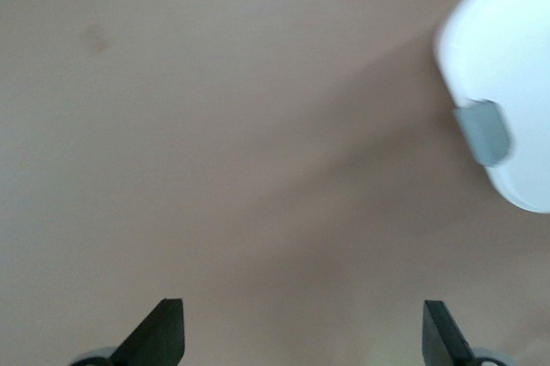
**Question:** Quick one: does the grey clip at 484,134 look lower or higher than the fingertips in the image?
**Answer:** In the image, the grey clip at 484,134 appears higher than the fingertips.

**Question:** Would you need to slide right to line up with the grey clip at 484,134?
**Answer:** Yes

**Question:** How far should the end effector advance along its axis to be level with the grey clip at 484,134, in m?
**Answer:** About 0.23 m along the axis.

